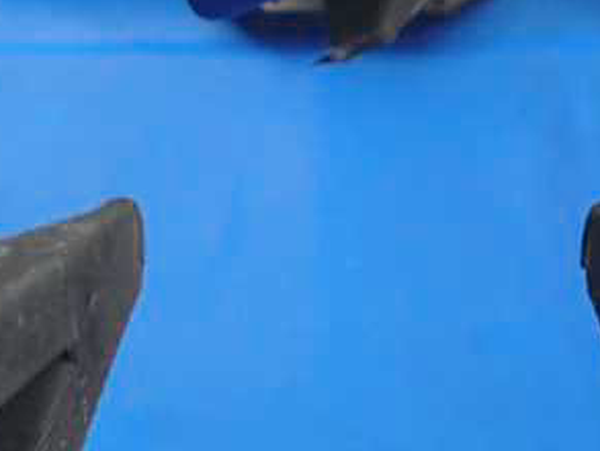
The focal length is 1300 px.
Input: how far point <64, 214> from point <254, 44>
(in mm)
Output: Roughly 135 mm in a straight line.
Input: depth check: point <64, 214> beyond point <41, 329>? Answer yes or no.
Output: Yes.
Input: I'd like the distance from the camera to point <408, 271>. (in mm)
Output: Roughly 526 mm from the viewpoint.
Input: Point <254, 44> or point <345, 361>: which one is nearer the camera?
Output: Pretty sure it's point <345, 361>.
Input: Depth of point <398, 355> from the viewer in mm?
Output: It's roughly 496 mm from the lens.
Input: How far back from the lens is point <490, 333> in mm?
Output: Point <490, 333> sits about 503 mm away.
